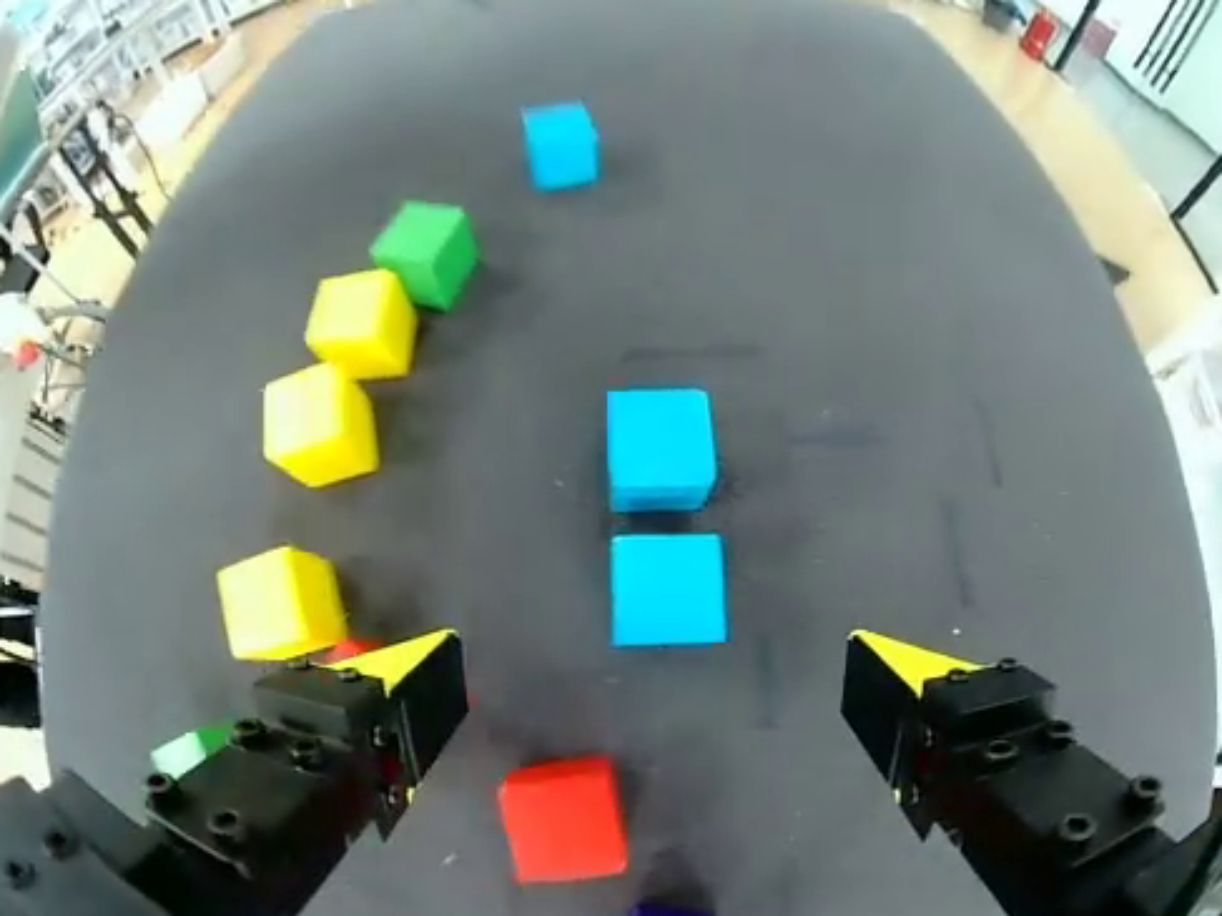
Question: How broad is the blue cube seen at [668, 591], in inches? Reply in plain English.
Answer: The blue cube seen at [668, 591] measures 1.2 inches across.

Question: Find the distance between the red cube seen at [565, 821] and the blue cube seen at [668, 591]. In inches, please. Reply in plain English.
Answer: A straight line from the red cube seen at [565, 821] to the blue cube seen at [668, 591] would be 2.8 inches long.

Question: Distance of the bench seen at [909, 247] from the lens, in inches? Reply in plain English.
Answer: The distance from the camera to the bench comes out to 9.4 inches.

